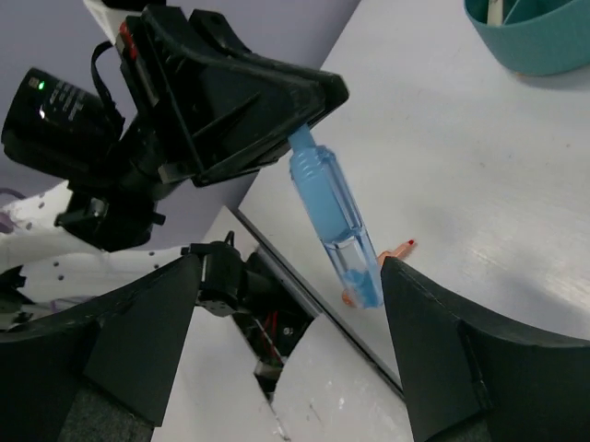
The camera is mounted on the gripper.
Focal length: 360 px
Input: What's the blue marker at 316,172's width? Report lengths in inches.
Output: ~0.9 inches.
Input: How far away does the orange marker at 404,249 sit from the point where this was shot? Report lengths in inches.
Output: ~16.3 inches.
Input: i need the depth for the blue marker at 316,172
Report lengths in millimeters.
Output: ~172 millimeters.
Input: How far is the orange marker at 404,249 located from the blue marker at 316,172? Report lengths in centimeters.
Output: ~27.2 centimeters.
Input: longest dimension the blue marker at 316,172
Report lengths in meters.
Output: ~0.096 meters.
